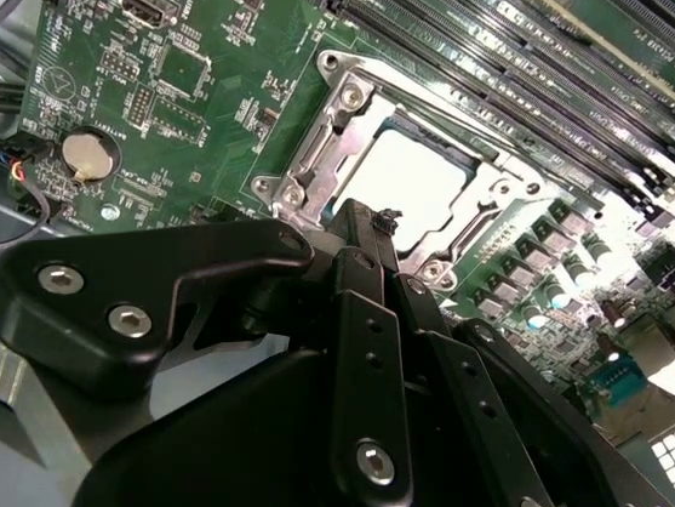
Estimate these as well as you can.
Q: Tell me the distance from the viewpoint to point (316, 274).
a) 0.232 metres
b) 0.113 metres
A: b
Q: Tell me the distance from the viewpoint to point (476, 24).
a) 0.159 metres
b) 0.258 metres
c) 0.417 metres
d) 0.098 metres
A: a
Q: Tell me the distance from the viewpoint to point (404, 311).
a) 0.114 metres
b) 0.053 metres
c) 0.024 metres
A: a
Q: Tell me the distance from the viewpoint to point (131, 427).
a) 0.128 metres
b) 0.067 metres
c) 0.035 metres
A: b
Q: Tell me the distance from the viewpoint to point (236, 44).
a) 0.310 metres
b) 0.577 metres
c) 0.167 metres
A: c
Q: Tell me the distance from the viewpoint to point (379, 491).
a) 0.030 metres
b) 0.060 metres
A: b
